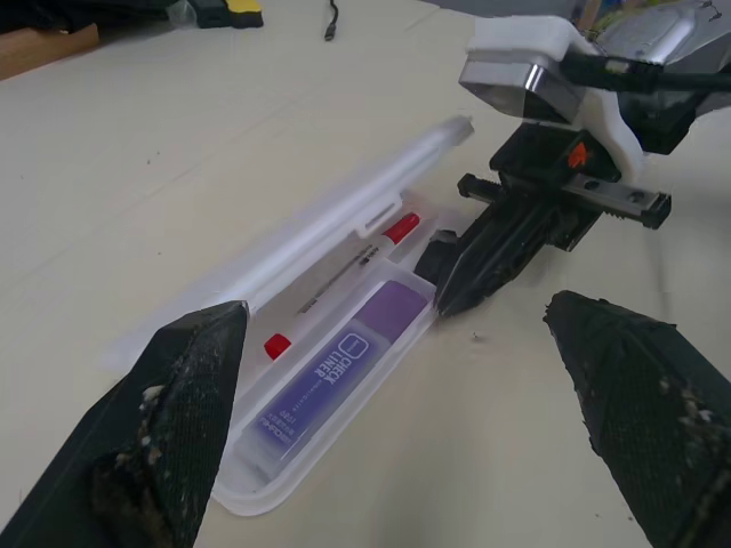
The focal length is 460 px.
- If you subtract the horizontal image position of the purple marker near x=270, y=442 from that of the red marker near x=382, y=246, measured from the left edge, is the result positive?
- yes
- Suppose the red marker near x=382, y=246 is centered in the frame; which way should the camera turn to center the purple marker near x=270, y=442 instead, right or left?
- left
- With pixel rows counted downward from the top edge, which has the smaller row number, the purple marker near x=270, y=442 or the red marker near x=382, y=246?
- the red marker
